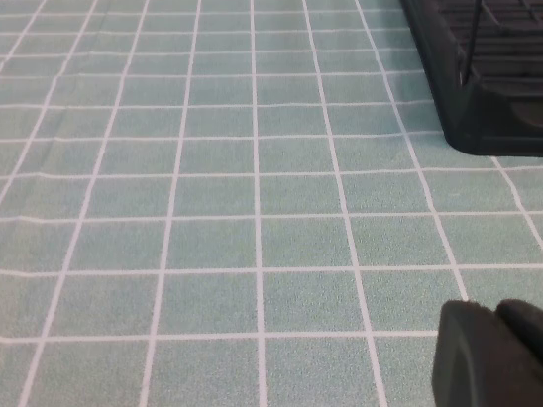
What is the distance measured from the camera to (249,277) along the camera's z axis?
309 mm

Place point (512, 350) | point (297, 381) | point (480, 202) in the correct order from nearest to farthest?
point (512, 350)
point (297, 381)
point (480, 202)

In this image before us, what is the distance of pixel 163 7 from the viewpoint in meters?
0.574

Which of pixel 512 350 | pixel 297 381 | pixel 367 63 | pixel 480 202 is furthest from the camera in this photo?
pixel 367 63

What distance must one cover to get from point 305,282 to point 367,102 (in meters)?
0.183

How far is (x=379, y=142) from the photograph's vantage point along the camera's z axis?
0.400 metres

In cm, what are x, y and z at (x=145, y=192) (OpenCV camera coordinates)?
(-7.7, -0.7, 36.4)

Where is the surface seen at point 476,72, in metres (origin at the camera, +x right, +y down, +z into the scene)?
(0.126, -0.080, 0.379)

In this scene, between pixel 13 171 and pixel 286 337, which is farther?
pixel 13 171

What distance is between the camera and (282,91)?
17.81 inches

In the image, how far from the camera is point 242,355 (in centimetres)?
27.1

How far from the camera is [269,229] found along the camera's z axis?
337mm

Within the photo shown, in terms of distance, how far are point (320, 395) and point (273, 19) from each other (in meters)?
0.385

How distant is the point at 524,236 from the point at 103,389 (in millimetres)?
229

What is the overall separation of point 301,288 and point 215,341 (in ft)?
0.172

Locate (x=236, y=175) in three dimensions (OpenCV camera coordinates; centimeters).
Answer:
(-2.2, -1.7, 37.6)

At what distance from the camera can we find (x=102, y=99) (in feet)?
1.469

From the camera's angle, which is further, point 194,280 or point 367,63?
point 367,63

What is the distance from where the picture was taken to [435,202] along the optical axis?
1.153ft

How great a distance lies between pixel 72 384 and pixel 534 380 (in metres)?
0.223

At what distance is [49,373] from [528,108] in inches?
12.09

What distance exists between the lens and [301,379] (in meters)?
0.260

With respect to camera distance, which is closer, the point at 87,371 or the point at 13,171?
the point at 87,371
